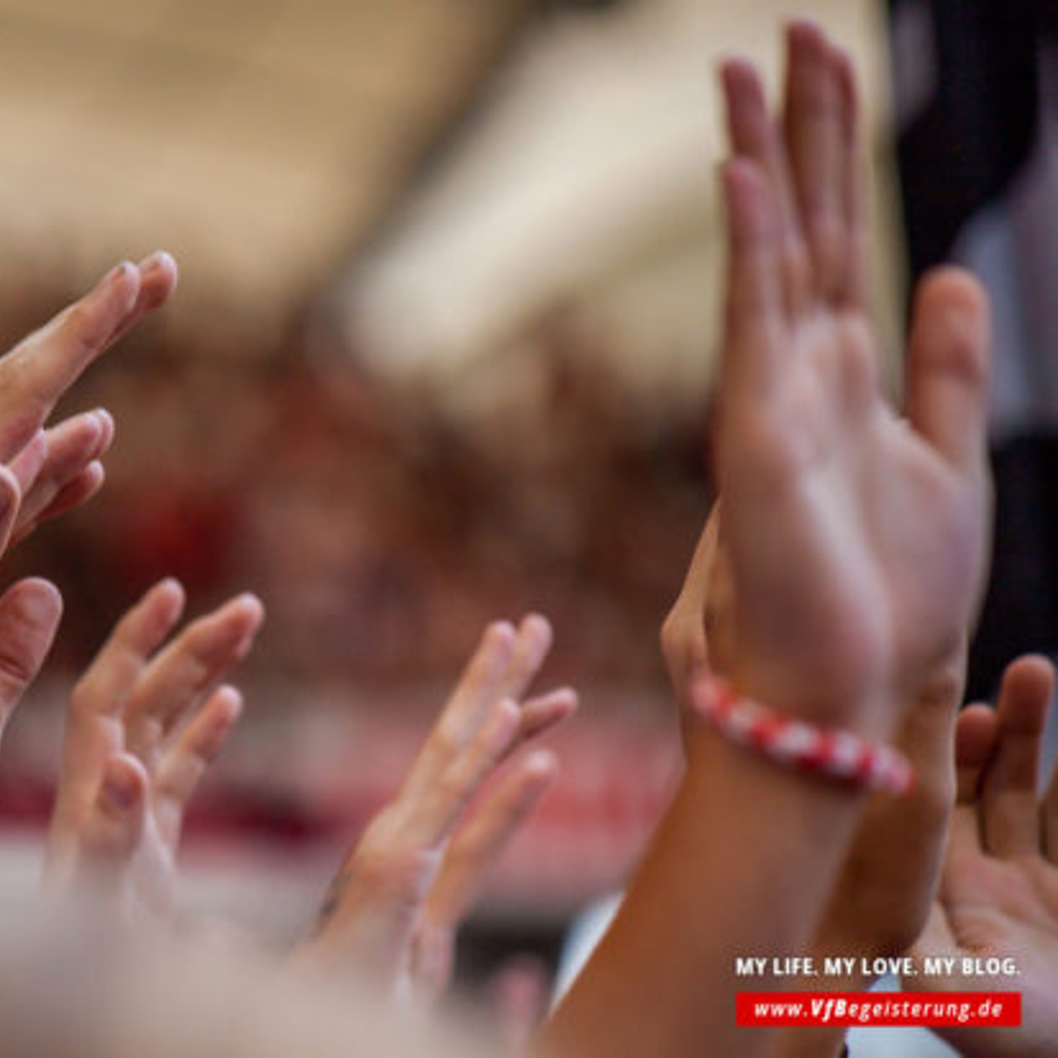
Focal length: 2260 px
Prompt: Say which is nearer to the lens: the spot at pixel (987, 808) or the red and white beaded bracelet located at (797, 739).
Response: the red and white beaded bracelet located at (797, 739)

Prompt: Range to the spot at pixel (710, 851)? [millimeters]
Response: ~608 mm

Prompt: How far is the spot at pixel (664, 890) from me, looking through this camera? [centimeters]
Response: ~61.6 cm

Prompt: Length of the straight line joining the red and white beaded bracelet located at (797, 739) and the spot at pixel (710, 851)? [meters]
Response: ~0.041 m

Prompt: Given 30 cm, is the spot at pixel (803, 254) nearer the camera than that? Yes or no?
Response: no

